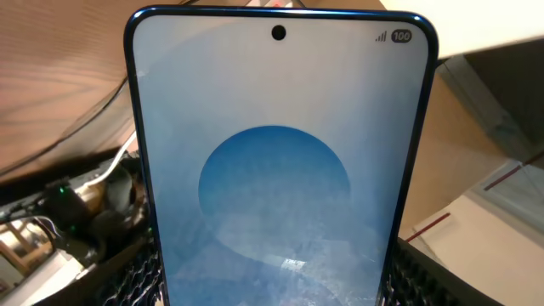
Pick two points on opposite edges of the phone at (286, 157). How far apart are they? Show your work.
Physical span: about 7.6 cm
Endpoints: (141, 155), (413, 160)
Span in the image = sqrt((413 - 141)^2 + (160 - 155)^2) = 272 px
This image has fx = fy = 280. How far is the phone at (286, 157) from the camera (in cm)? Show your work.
Distance from the camera = focal length * physical span / span in the image = 280 * 7.6 / 272 = 7.8 cm
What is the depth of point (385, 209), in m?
0.08
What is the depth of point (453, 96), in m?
0.83
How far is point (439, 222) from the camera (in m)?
2.79
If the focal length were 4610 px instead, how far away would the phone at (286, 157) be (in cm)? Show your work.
Distance from the camera = focal length * physical span / span in the image = 4610 * 7.6 / 272 = 128.8 cm
